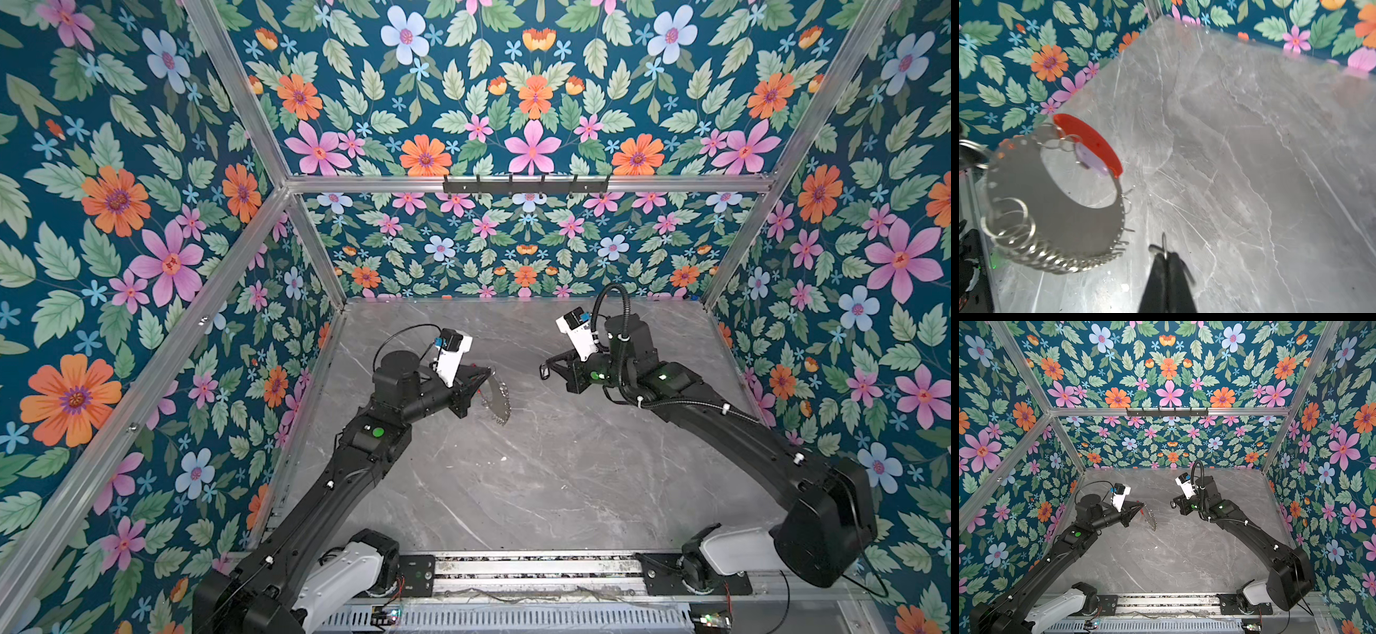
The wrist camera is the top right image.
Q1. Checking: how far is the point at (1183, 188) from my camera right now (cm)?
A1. 36.9 centimetres

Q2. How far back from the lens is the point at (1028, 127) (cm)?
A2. 64.0 centimetres

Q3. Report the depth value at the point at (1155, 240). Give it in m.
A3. 0.343 metres

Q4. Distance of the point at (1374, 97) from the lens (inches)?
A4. 13.5 inches

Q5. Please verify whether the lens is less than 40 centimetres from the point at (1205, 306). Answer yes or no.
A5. yes

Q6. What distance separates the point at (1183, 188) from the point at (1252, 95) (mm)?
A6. 226 millimetres

